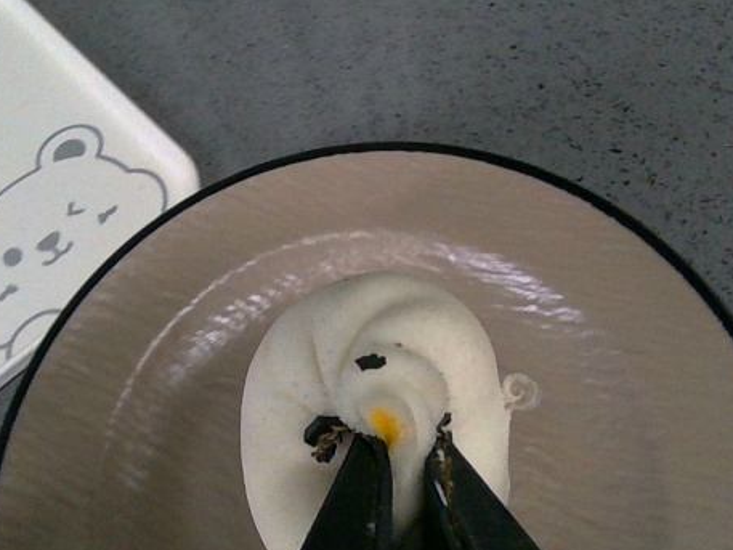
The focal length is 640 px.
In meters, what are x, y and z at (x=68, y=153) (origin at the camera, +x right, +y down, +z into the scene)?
(-0.153, -0.062, 0.324)

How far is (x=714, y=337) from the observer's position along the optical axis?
0.565 ft

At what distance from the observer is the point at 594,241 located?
0.637 ft

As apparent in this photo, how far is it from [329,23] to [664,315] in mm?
236

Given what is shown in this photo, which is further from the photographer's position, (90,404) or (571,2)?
(571,2)

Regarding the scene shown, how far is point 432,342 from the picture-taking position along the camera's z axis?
0.103 metres

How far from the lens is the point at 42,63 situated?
364 millimetres

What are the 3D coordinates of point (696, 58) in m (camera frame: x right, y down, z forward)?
(0.144, -0.094, 0.291)

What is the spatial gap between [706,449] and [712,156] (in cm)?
14.4

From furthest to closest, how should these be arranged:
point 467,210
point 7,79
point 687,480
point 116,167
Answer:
point 7,79 > point 116,167 > point 467,210 > point 687,480

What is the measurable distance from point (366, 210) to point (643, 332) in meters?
0.093

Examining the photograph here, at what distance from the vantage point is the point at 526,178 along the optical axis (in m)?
0.201

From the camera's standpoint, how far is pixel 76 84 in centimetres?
35.0

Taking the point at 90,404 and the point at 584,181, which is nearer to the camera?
the point at 90,404

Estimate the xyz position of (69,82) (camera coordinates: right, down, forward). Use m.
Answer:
(-0.164, -0.106, 0.351)

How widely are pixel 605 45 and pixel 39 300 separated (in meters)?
0.279

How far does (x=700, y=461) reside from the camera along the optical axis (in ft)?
0.538

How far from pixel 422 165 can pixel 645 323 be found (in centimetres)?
8.3

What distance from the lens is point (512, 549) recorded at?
2.79 inches

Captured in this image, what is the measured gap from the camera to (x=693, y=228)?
0.810 ft

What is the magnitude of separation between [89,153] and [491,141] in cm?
19.8

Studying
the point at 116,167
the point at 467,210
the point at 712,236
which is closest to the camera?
the point at 467,210

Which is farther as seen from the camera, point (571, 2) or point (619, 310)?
point (571, 2)
